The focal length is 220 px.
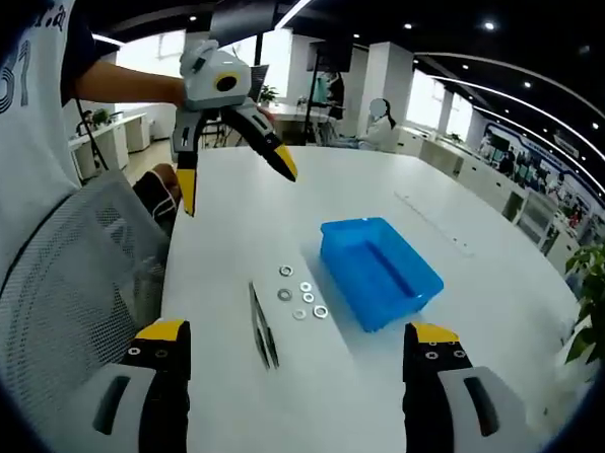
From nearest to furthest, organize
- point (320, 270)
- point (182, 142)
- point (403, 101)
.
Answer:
point (182, 142), point (320, 270), point (403, 101)

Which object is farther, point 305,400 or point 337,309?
point 337,309

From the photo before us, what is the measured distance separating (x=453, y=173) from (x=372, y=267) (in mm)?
3567

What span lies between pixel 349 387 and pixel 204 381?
14.8 centimetres

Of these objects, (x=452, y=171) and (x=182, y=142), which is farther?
(x=452, y=171)

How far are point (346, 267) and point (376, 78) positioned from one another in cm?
459.6

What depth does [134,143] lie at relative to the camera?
9.290 feet

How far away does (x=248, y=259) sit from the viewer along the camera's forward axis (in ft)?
1.02

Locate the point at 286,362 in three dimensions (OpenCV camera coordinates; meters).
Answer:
(-0.016, 0.143, 0.193)

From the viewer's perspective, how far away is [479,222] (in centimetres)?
54.6

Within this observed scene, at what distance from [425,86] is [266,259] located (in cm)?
588.7

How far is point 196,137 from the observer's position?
21.1 cm

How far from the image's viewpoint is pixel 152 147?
320.5 cm

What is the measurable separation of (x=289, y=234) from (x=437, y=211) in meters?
0.46

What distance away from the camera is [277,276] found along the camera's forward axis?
0.29m

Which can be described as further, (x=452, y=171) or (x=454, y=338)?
(x=452, y=171)

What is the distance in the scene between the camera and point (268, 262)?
1.026ft

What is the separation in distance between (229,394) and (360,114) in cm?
498.5

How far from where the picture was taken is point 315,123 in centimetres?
238.4

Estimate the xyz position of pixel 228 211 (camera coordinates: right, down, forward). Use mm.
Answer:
(-147, -31, 413)

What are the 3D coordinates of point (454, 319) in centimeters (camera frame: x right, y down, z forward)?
(23.4, 14.3, 24.7)

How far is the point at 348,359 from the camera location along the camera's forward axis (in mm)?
201

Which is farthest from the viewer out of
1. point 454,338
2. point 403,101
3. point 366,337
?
point 403,101
